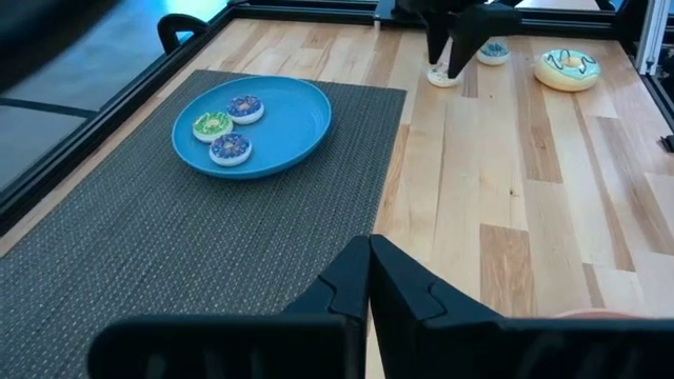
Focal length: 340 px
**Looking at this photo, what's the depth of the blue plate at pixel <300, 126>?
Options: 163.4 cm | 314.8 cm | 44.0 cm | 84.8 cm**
44.0 cm

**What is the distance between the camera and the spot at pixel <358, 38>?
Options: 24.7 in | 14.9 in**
24.7 in

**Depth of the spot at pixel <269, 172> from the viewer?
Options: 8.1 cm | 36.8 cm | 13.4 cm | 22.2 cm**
36.8 cm

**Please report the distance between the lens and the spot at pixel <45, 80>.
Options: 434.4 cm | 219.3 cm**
219.3 cm

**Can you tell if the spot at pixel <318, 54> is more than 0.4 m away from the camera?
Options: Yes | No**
Yes

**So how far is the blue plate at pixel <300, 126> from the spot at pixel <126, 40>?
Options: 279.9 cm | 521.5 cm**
279.9 cm

